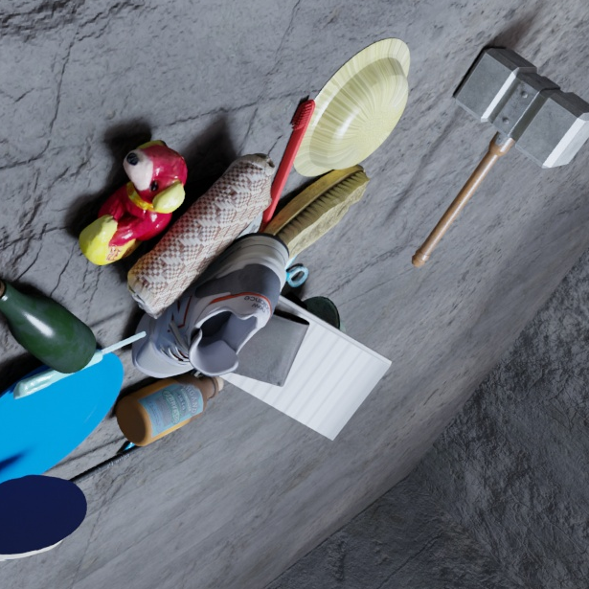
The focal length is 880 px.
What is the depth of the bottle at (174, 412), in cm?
116.2
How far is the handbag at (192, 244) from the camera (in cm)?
87.1
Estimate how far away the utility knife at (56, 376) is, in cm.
91.1
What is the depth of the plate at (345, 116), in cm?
100.0
